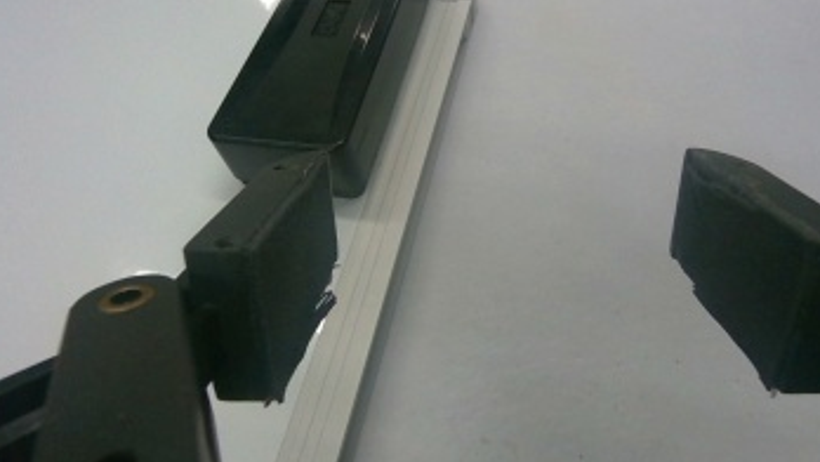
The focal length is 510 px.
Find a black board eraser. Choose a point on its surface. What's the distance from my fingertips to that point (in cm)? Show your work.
Where the fingertips would meet: at (508, 218), depth: about 11.2 cm
Black board eraser: at (312, 97), depth: about 17.2 cm
Forward = object depth - fingertip depth = 17.2 - 11.2 = 6.0 cm
Right of the fingertips: about -6.1 cm
Down from the fingertips: about -3.7 cm
Total distance = sqrt(forward^2 + right^2 + down^2) = sqrt(6.0^2 + (-6.1)^2 + (-3.7)^2) = 9.3 cm
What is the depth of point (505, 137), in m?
0.21
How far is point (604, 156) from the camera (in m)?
0.20
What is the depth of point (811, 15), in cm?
23.8
